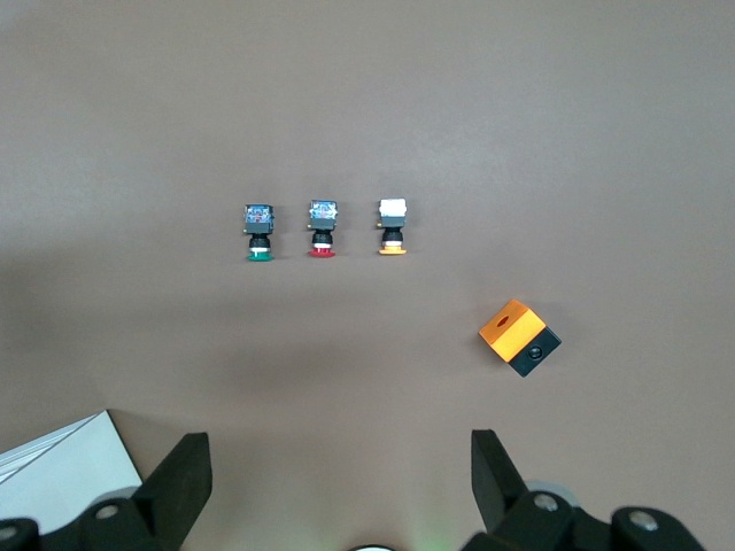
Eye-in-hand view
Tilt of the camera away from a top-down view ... 8°
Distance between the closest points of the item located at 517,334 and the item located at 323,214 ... 9 in
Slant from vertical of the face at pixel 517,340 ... 85°
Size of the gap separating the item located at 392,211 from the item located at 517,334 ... 6 in
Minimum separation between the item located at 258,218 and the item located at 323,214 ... 2 in
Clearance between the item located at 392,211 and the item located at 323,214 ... 2 in
